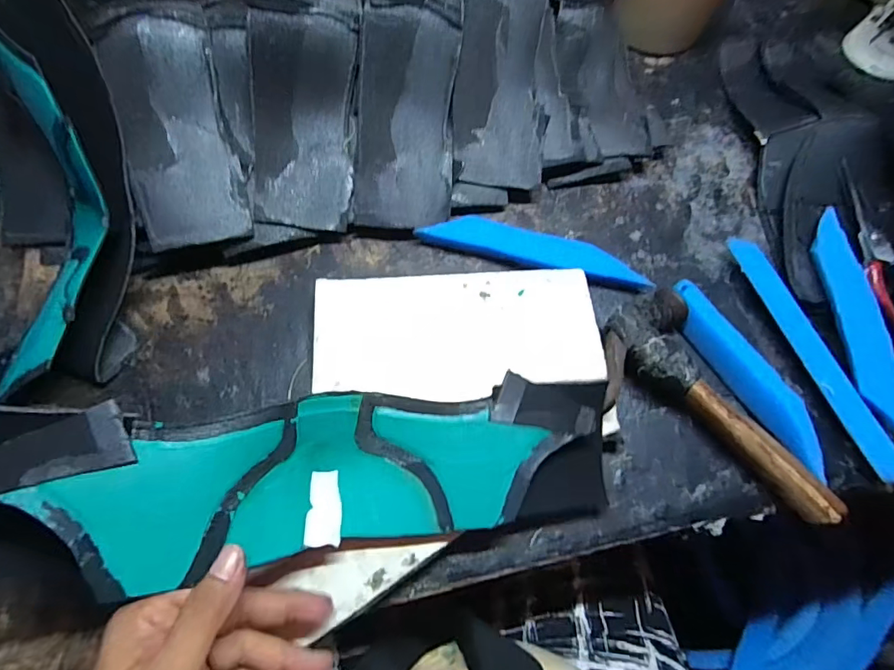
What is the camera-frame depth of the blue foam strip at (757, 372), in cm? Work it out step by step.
Edges: (674, 290), (820, 448)
Real size across the view: about 16.6 cm
Apparent size = sqrt((820 - 674)^2 + (448 - 290)^2) = 215 px
Focal length: about 470 px
Distance = focal length * real size / apparent size = 470 * 16.6 / 215 = 36.3 cm
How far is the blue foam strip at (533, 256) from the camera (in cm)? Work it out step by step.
Edges: (416, 230), (653, 284)
Real size across the view: about 21.4 cm
Apparent size = sqrt((653 - 416)^2 + (284 - 230)^2) = 243 px
Distance = focal length * real size / apparent size = 470 * 21.4 / 243 = 41.4 cm
